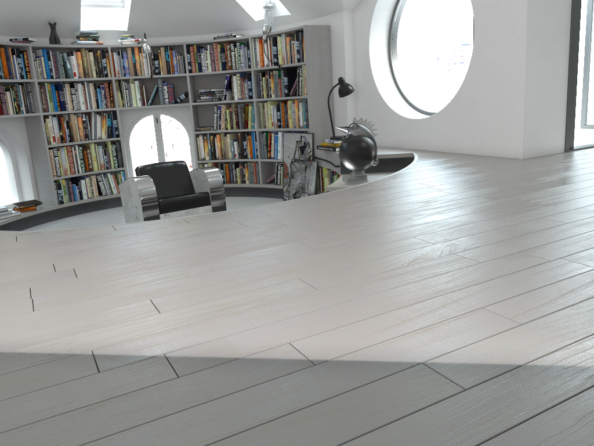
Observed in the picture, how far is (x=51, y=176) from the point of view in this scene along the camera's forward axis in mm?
6148

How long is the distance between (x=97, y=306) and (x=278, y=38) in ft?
16.9

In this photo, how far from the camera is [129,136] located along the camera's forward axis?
23.6 ft

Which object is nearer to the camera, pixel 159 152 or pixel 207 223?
pixel 207 223

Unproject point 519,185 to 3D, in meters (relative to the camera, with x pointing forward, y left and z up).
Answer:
(3.06, -1.32, 0.13)

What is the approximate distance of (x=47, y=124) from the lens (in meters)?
6.09

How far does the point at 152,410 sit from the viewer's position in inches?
41.4

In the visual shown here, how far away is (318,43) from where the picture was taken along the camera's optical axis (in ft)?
19.2

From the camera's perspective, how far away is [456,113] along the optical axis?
15.1ft

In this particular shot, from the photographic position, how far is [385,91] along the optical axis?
555cm

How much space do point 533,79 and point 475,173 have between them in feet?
3.52

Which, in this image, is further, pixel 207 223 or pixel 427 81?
pixel 427 81

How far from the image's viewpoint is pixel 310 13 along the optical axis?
605cm

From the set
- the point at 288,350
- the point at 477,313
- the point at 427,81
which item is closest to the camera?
the point at 288,350

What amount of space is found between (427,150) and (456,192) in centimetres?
212

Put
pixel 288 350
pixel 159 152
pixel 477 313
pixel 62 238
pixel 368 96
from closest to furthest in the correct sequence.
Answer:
pixel 288 350 < pixel 477 313 < pixel 62 238 < pixel 368 96 < pixel 159 152

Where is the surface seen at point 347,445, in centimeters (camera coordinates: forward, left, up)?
(91, -9, -42)

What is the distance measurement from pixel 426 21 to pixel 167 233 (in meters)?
32.6

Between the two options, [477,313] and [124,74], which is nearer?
[477,313]

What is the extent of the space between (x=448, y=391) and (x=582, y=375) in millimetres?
290

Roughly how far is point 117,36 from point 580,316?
6.72 m

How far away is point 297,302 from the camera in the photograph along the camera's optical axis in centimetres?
155

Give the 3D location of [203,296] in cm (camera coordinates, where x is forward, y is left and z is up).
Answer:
(164, 30, -28)
